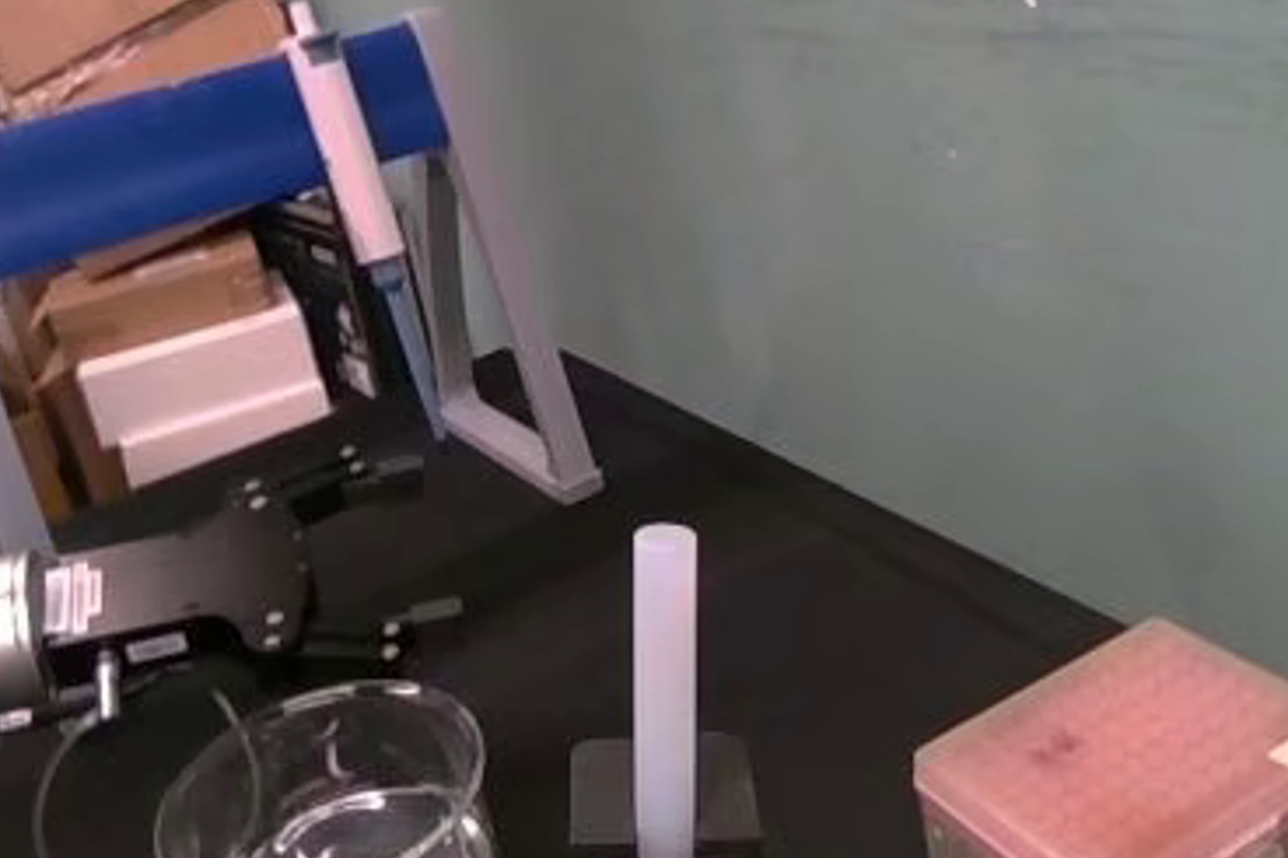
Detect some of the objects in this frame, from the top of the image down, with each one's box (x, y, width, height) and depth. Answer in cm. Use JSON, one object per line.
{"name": "white plastic stand", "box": [410, 11, 192, 493], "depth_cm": 74.3}
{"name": "cardboard box", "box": [74, 214, 160, 66], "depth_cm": 187.4}
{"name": "cardboard box", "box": [32, 231, 238, 130], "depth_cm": 185.8}
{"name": "cardboard box", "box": [77, 294, 245, 151], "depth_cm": 178.6}
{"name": "cardboard box", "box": [38, 350, 92, 154], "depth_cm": 187.6}
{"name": "cardboard box", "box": [119, 375, 210, 112], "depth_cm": 178.8}

